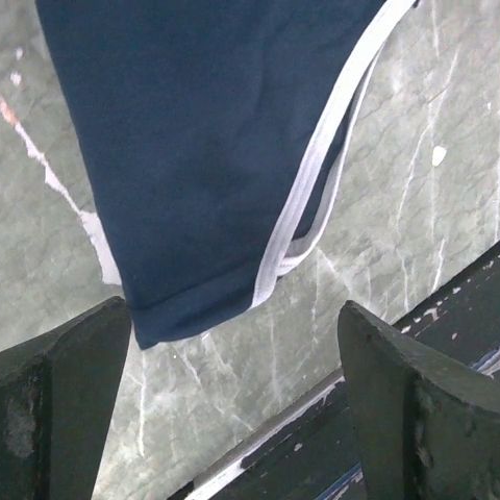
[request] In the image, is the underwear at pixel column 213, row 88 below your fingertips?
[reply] No.
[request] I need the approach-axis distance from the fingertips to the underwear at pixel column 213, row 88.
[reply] About 0.088 m, forward only.
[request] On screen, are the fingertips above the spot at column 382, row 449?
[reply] Yes.
